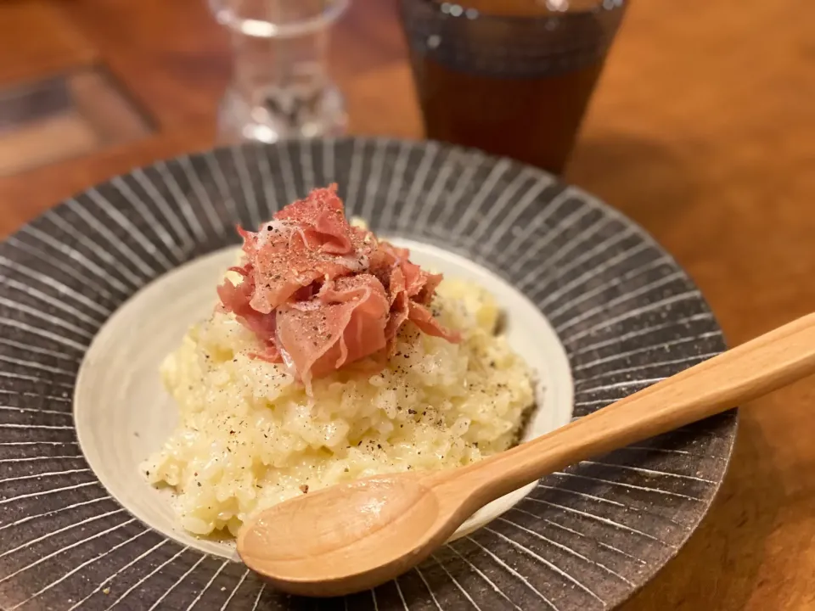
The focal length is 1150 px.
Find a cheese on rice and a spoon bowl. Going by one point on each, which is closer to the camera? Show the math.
Cheese on rice: pixel (342, 415), depth ≈ 33.9 cm
Spoon bowl: pixel (348, 537), depth ≈ 30.0 cm
Compare the depths: 30.0 < 33.9
Closer to the camera: spoon bowl
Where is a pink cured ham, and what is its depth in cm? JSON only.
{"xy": [327, 290], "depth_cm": 34.1}
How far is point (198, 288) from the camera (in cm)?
40.8
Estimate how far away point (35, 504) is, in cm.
31.5
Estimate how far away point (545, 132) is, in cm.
45.3
